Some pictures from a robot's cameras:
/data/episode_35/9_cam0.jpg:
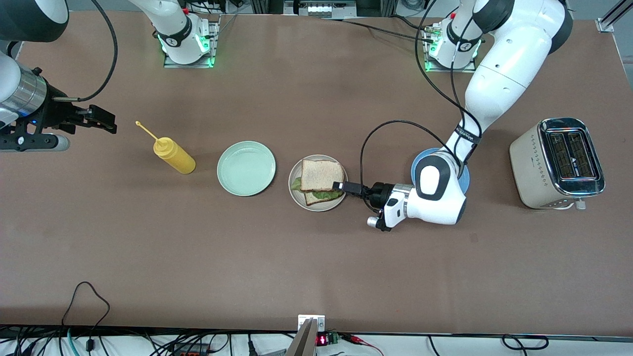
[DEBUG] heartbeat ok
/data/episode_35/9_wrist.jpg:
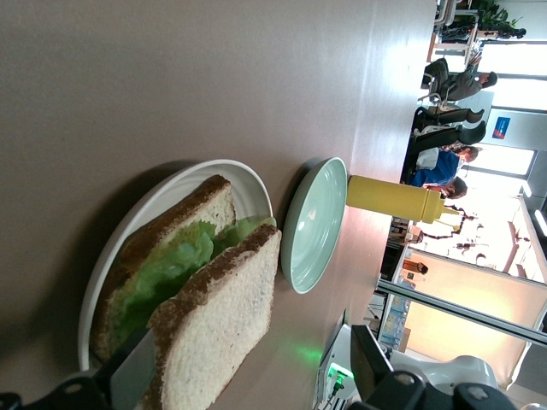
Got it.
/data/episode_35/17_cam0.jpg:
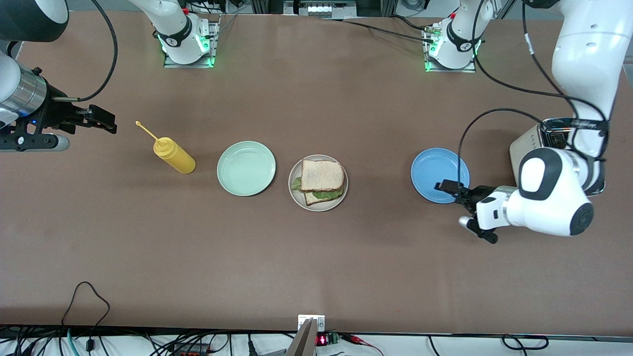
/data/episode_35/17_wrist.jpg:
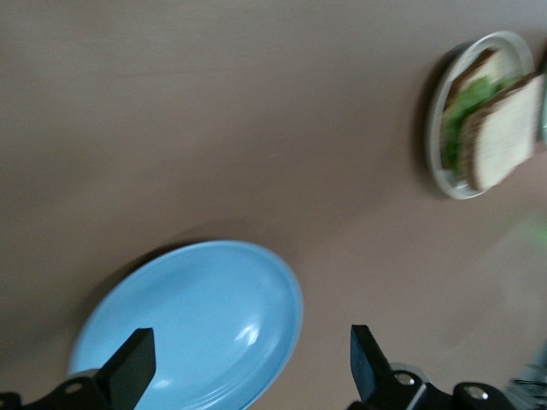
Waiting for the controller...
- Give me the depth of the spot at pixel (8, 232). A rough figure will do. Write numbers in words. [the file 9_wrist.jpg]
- fifteen centimetres
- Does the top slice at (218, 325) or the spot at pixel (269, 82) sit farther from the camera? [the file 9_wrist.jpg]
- the spot at pixel (269, 82)
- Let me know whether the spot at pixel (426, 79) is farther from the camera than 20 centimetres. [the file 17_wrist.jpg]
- yes
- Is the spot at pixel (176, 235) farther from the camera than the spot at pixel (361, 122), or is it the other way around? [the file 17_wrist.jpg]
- the spot at pixel (361, 122)
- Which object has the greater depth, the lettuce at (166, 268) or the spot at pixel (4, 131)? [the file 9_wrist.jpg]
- the lettuce at (166, 268)
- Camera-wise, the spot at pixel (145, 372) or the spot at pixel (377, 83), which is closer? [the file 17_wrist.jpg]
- the spot at pixel (145, 372)
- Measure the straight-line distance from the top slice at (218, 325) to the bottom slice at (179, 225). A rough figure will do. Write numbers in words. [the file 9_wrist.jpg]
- seven centimetres
